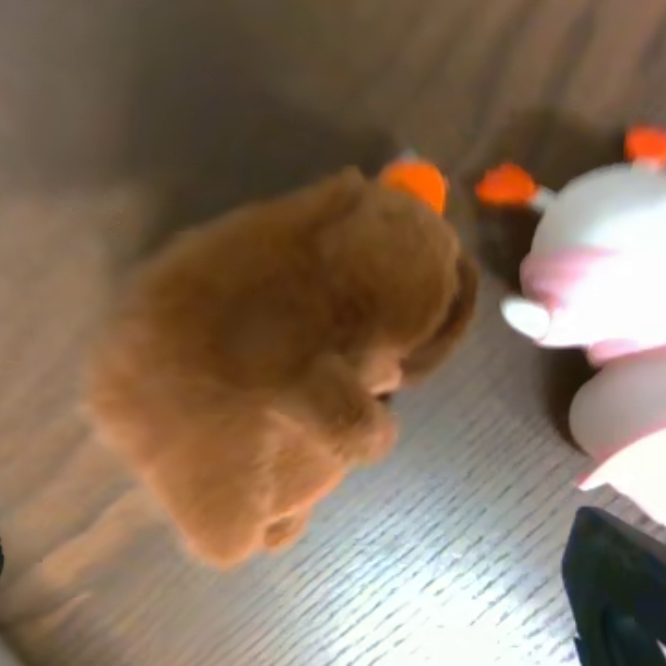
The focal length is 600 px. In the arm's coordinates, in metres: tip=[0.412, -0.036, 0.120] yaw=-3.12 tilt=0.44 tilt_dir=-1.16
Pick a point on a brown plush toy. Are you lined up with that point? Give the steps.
Brown plush toy: at (280, 361)
Where the gripper would land: (313, 467)
Gap right in the image ≈ -0.008 m
Gap up in the image ≈ 0.026 m
Image right, in the arm's axes = (cos(yaw), sin(yaw)) = (cos(-3.12), sin(-3.12)) = (-1.000, -0.022)
Image up, in the arm's axes = (-sin(yaw), cos(yaw)) = (0.022, -1.000)
Move = gap right × image right + gap up × image up = -0.008 × (-1.000, -0.022) + 0.026 × (0.022, -1.000) = (0.009, -0.026) m
New position = tip + move = (0.412, -0.036) + (0.009, -0.026) = (0.421, -0.062) m
Length of the move = √(0.009² + (-0.026)²) = 0.028 m
Lined up (within 0.02 m)? 0.028 ≥ 0.02, so no
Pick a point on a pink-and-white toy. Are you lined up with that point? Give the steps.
Pink-and-white toy: at (659, 352)
Where the gripper would land: (313, 467)
Gap right in the image ≈ 0.093 m
Gap up in the image ≈ 0.027 m
Image right, in the arm's axes = (cos(yaw), sin(yaw)) = (cos(-3.12), sin(-3.12)) = (-1.000, -0.022)
Image up, in the arm's axes = (-sin(yaw), cos(yaw)) = (0.022, -1.000)
Move = gap right × image right + gap up × image up = 0.093 × (-1.000, -0.022) + 0.027 × (0.022, -1.000) = (-0.092, -0.029) m
New position = tip + move = (0.412, -0.036) + (-0.092, -0.029) = (0.320, -0.065) m
Length of the move = √((-0.092)² + (-0.029)²) = 0.096 m
Lined up (within 0.02 m)? 0.096 ≥ 0.02, so no
